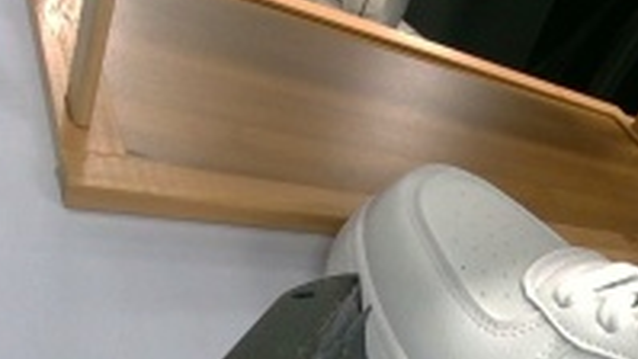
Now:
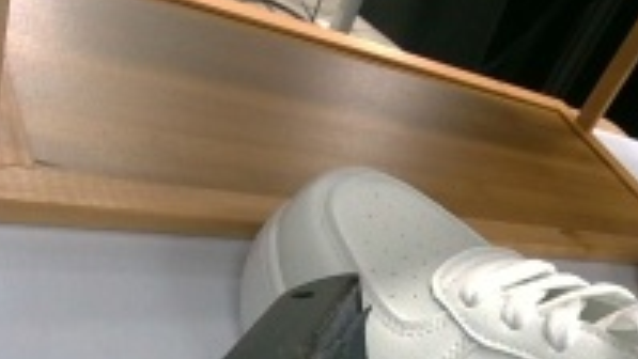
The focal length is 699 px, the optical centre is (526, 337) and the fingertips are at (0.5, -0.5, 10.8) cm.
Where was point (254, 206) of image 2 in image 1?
[334, 202]
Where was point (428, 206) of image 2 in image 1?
[510, 206]
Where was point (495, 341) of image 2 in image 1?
[591, 343]
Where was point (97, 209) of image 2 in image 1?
[187, 200]
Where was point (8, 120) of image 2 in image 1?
[102, 111]
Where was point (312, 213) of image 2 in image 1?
[401, 209]
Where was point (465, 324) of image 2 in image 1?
[559, 325]
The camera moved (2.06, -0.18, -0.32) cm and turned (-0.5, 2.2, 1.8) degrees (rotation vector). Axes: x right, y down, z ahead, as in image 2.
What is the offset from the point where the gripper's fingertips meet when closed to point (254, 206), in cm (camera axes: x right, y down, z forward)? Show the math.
In image 1: (334, 202)
Lens distortion: small
Corrected for the turn = (334, 202) rotated by (0.5, -2.2, -1.8) degrees = (300, 201)
Disparity in x = 300 - 254 = 46 px
Pixels from centre = 300 - 526 = -226 px
Depth = (focal length × move right - pixels from centre × move ahead) / disparity = (699 × 2.06 - (-226) × (-0.32)) / 46 = (1439.94 - 72.32) / 46 = 1367.62 / 46 = 29.7 cm
Right of the camera = (x - centre x) × depth / focal length = (254 - 526) × 29.7 / 699 = -11.6 cm
Down from the camera = (y - centre y) × depth / focal length = (206 - 337) × 29.7 / 699 = -5.6 cm
From the fingertips = (right, down, depth) - fingertips = (-11.6, -5.6, 29.7) - (0.5, -0.5, 10.8) = (-12.1, -5.1, 18.9) cm
If I closed now, would that point be between the fingertips? no
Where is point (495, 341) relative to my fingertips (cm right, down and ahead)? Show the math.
In image 1: (591, 343)
Lens distortion: small
Corrected for the turn = (591, 343) rotated by (0.5, -2.2, -1.8) degrees = (564, 335)
Disparity in x = 564 - 495 = 69 px
Pixels from centre = 564 - 526 = 38 px
Depth = (focal length × move right - pixels from centre × move ahead) / disparity = (699 × 2.06 - 38 × (-0.32)) / 69 = (1439.94 - (-12.16)) / 69 = 1452.1 / 69 = 21.0 cm
Right of the camera = (x - centre x) × depth / focal length = (495 - 526) × 21.0 / 699 = -0.9 cm
Down from the camera = (y - centre y) × depth / focal length = (341 - 337) × 21.0 / 699 = 0.1 cm
From the fingertips = (right, down, depth) - fingertips = (-0.9, 0.1, 21.0) - (0.5, -0.5, 10.8) = (-1.4, 0.6, 10.2) cm
If I closed now, would that point be between the fingertips? no
